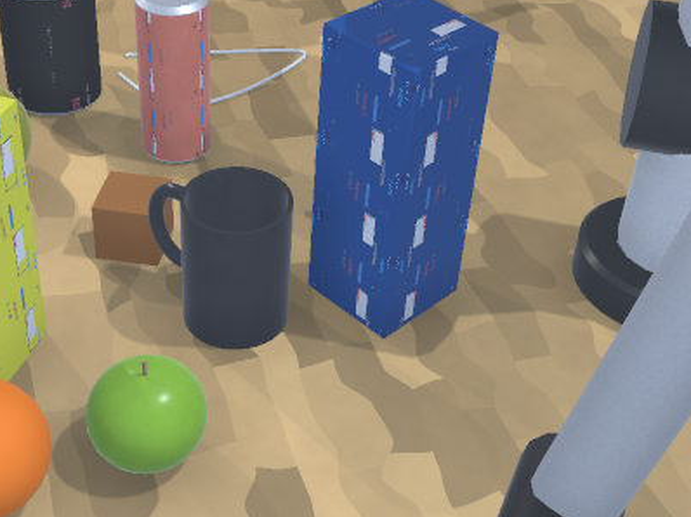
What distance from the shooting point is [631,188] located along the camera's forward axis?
76.2 cm

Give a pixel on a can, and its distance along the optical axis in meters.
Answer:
[49,33], 0.870 meters

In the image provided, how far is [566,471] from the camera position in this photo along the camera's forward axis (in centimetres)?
47.6

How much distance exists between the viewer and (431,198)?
0.699 metres

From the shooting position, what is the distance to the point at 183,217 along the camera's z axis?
0.688 m

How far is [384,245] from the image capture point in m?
0.702

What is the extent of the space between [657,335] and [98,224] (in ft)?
1.497

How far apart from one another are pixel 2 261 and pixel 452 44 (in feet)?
0.928

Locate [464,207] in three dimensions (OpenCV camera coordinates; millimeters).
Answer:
(77, -33, 736)

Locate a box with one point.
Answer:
(396,155)

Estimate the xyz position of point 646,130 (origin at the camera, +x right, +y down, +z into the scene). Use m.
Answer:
(0.183, -0.077, 0.685)

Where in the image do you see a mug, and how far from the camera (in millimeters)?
[230, 264], 686 millimeters

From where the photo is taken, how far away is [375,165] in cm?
67.5

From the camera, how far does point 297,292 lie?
0.777 m

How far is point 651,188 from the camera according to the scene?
0.732 meters
